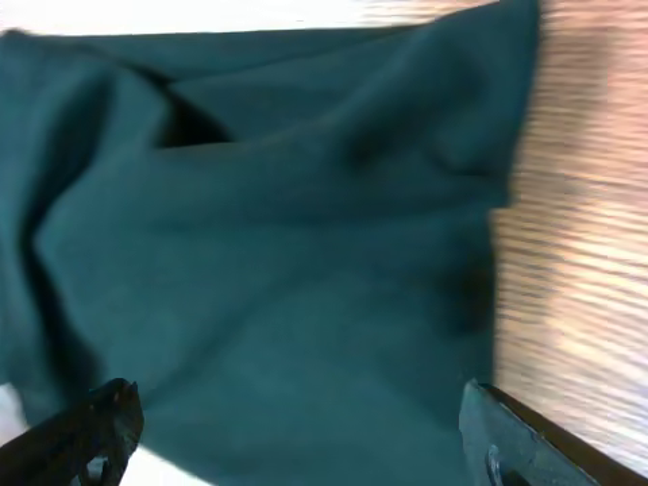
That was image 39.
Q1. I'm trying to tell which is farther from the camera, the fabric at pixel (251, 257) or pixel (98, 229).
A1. pixel (98, 229)

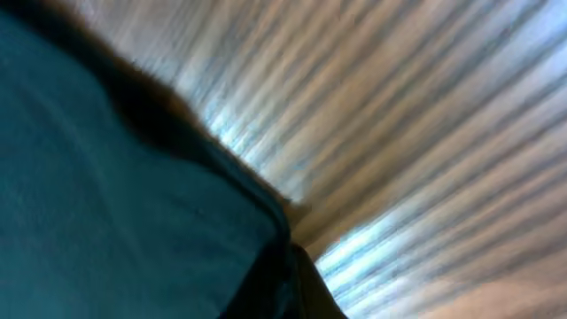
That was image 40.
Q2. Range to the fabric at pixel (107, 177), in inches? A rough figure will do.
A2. 4

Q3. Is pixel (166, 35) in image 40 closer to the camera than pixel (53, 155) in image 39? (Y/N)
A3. Y

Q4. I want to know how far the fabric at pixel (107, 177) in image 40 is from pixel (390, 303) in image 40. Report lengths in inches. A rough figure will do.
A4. 4

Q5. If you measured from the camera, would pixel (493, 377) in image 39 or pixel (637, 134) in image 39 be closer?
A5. pixel (637, 134) in image 39

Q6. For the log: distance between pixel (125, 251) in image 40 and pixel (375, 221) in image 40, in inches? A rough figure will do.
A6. 4

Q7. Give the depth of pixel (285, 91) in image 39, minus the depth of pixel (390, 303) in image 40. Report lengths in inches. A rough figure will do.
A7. 2

